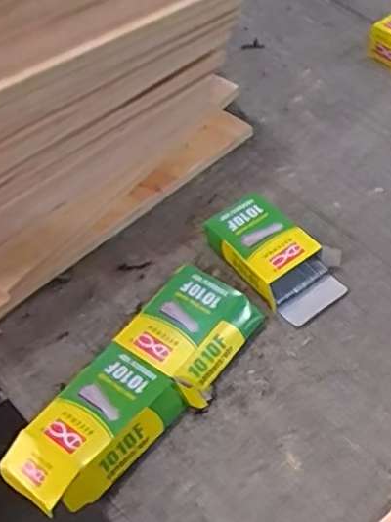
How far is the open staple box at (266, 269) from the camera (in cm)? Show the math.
Endpoints: (228, 208), (327, 307)
Real size ~ 15.1 cm
Apparent size = sqrt((327 - 228)**2 + (307 - 208)**2) = 140 px
Focal length ~ 590 px
Depth = focal length * real size / apparent size = 590 * 15.1 / 140 = 63.6 cm
